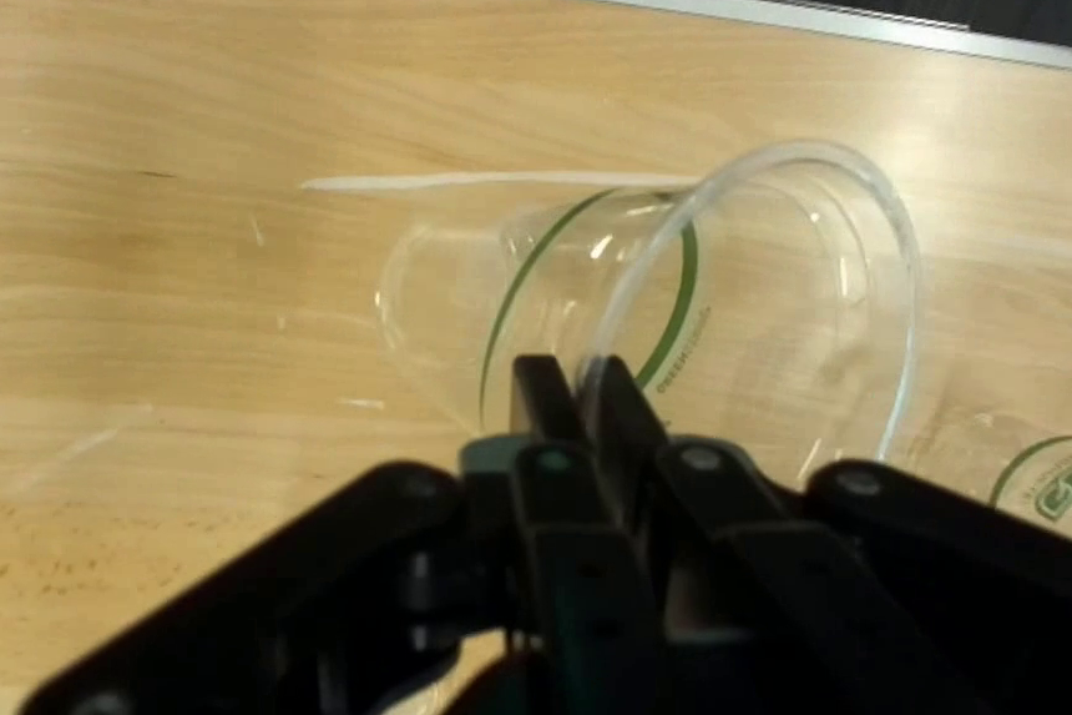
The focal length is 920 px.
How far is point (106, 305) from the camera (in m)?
0.329
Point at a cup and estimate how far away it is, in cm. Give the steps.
Location: (734, 280)
Opposite edges: (397, 362), (917, 298)
Span in the image = √((917 − 397)² + (362 − 298)²) = 524 px
Physical span ≈ 21.0 cm
Depth = focal length × physical span / span in the image = 920 × 21.0 / 524 = 36.9 cm
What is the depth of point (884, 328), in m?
0.372
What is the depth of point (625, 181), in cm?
33.7
